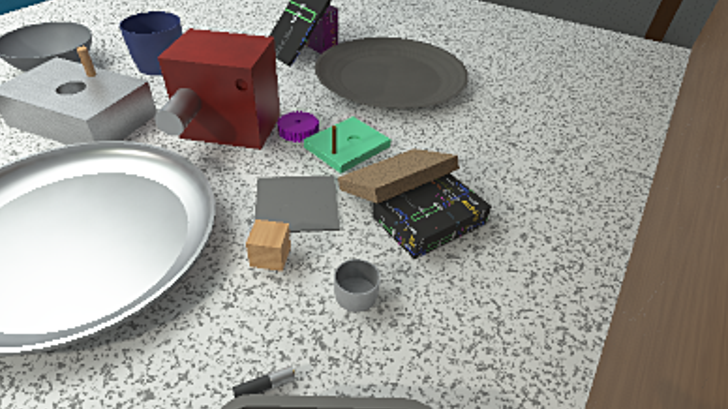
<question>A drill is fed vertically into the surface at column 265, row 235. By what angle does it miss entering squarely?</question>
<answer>1 degree</answer>
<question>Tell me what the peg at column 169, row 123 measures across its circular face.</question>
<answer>30 mm</answer>
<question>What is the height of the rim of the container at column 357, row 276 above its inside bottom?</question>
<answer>22 mm</answer>
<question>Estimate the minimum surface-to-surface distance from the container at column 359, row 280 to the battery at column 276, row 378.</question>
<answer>68 mm</answer>
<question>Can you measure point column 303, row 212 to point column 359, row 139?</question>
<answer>137 mm</answer>
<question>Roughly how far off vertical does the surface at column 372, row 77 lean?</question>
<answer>90 degrees</answer>
